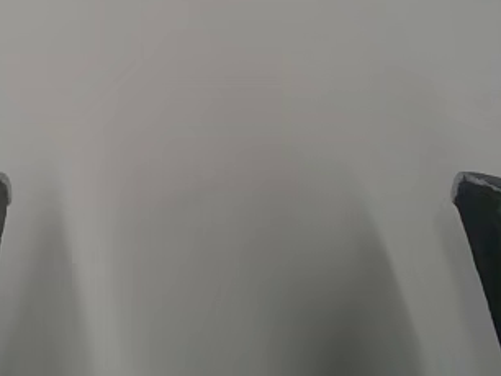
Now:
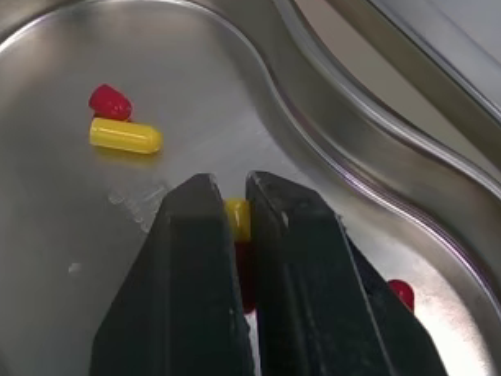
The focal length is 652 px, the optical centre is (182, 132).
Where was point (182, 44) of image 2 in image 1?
out of view
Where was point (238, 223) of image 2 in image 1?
on the gripper
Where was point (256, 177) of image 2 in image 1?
on the gripper
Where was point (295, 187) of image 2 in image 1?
on the gripper
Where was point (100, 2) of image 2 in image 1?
out of view
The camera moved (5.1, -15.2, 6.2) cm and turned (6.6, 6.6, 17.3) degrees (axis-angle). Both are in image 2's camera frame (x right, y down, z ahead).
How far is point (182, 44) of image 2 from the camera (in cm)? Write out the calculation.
Match in image 1: out of view, so can't triangulate
Depth: about 18.2 cm
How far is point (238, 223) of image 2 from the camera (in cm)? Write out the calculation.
Match in image 1: it moves with the camera, so can't triangulate
Depth: about 9.1 cm
